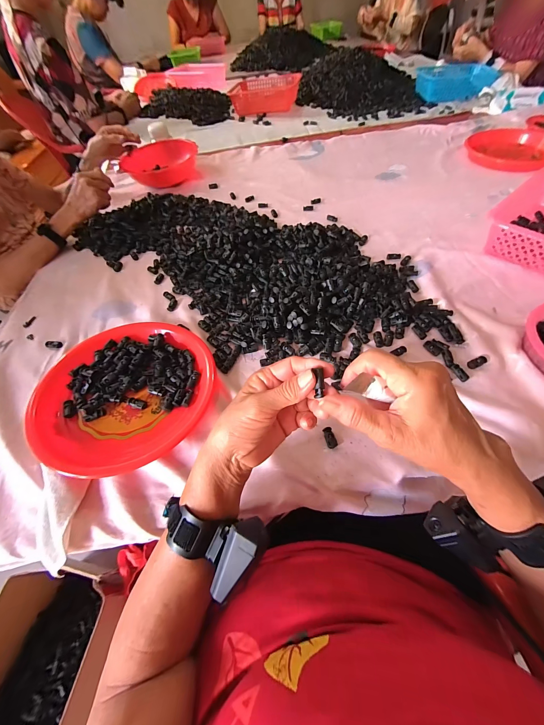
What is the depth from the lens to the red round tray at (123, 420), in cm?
42.3
